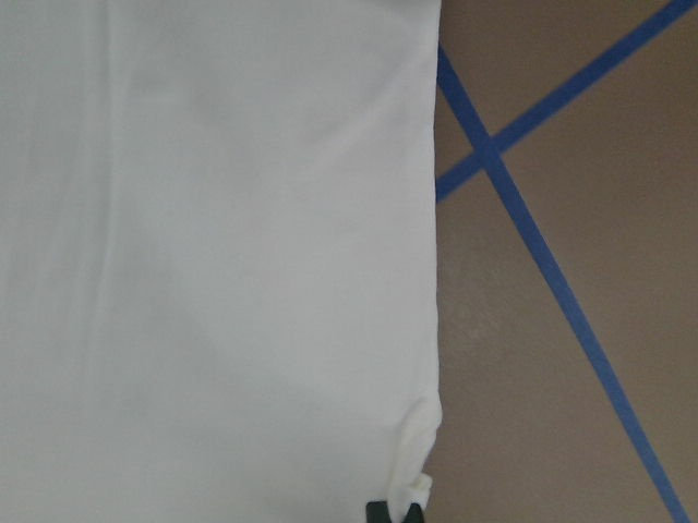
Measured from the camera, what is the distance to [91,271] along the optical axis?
7.88 inches

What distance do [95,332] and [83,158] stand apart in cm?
7.0

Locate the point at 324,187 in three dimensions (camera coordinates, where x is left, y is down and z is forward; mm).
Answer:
(11, -31, 216)

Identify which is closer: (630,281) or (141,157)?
(141,157)

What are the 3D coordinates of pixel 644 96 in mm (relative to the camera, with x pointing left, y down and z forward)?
(-148, -82, 253)

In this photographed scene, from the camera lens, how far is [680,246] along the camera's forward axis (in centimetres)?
27.4

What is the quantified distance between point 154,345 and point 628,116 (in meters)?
0.25

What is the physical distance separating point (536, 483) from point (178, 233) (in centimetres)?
23.6

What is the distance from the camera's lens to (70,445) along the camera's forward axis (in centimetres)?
20.9

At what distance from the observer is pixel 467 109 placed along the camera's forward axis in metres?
0.23

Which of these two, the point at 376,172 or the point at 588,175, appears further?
the point at 588,175

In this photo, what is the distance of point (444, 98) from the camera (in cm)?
22.9

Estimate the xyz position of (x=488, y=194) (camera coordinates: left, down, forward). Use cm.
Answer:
(-6.7, -3.2, 24.4)

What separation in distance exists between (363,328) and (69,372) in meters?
0.12

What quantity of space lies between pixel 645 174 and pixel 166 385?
25.5 cm

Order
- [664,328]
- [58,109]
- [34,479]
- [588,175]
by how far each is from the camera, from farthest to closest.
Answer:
[664,328]
[588,175]
[34,479]
[58,109]

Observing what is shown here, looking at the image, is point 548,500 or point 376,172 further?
point 548,500

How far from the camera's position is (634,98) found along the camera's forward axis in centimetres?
25.1

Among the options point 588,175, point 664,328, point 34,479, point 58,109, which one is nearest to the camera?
point 58,109

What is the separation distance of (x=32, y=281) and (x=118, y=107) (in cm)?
7.5

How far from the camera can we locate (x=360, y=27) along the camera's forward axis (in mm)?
210

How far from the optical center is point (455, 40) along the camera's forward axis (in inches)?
8.90

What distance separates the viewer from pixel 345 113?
0.21m
